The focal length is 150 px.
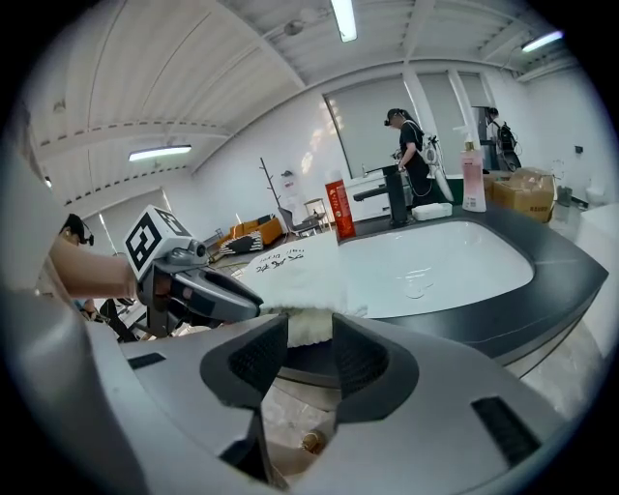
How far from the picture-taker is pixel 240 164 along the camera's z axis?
120.21 inches

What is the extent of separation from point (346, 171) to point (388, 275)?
2.765 meters

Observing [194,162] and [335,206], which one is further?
[194,162]

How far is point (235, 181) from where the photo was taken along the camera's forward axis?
10.756 ft

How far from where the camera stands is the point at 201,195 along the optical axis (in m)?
3.803

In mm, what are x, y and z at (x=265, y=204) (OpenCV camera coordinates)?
(-1039, -965, 3341)

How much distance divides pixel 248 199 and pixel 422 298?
3.839 m

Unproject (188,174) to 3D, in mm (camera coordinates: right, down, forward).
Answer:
(-3664, -2136, 3424)

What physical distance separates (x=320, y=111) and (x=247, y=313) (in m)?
3.273

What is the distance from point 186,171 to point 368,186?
4963 mm

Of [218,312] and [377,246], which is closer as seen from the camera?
[218,312]

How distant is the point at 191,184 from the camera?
3559 mm

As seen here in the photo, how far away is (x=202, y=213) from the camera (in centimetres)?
392.0

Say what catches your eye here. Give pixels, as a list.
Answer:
- pink bottle [473, 179]

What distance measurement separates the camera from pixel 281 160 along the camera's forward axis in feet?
9.128

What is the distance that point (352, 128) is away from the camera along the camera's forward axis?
218.9cm

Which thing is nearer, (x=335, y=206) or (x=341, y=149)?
(x=335, y=206)

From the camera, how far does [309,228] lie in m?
2.081
